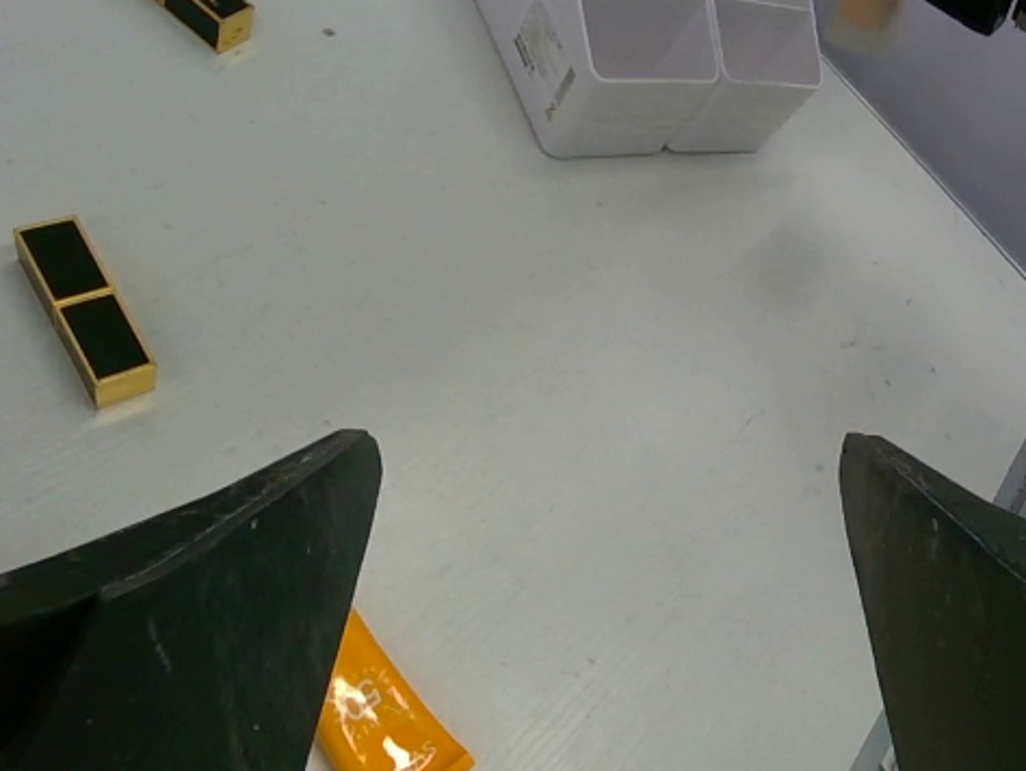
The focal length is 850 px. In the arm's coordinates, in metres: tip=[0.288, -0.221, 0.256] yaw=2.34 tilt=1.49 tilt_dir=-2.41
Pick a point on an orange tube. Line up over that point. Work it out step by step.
Orange tube: pixel (395, 754)
Going straight down, the gripper lands at: (345, 698)
Gap right in the picture ~ 0.022 m
Gap up in the picture ~ -0.017 m
Picture right, in the arm's axes = (cos(yaw), sin(yaw)) = (cos(2.34), sin(2.34)) = (-0.696, 0.718)
Picture up, in the arm's axes = (-sin(yaw), cos(yaw)) = (-0.718, -0.696)
Move = gap right * picture right + gap up * picture up = 0.022 * (-0.696, 0.718) + (-0.017) * (-0.718, -0.696) = (-0.003, 0.028) m
Target = tip + move = (0.288, -0.221) + (-0.003, 0.028) = (0.285, -0.193) m
Length of the move = sqrt((-0.003)**2 + 0.028**2) = 0.028 m
Already lined up (within 0.02 m)? 0.028 >= 0.02, so no
